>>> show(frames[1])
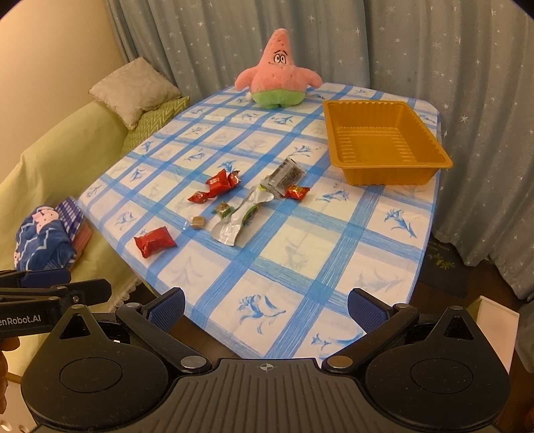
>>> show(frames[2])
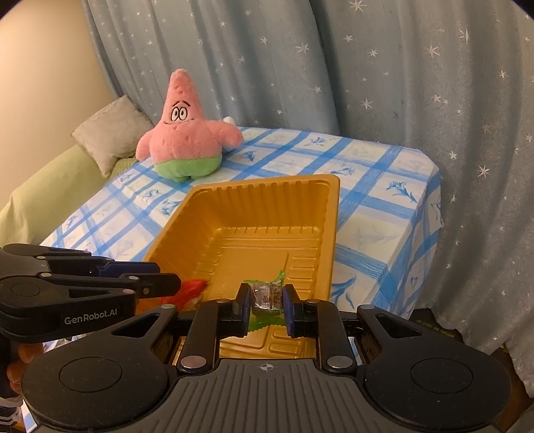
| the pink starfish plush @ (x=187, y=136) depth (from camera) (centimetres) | 46 |
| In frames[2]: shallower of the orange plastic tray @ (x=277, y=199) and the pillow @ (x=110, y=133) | orange plastic tray |
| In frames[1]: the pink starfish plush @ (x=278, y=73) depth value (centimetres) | 59 |
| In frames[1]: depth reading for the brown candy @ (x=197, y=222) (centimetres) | 41 |
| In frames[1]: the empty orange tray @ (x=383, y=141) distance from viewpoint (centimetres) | 49 |
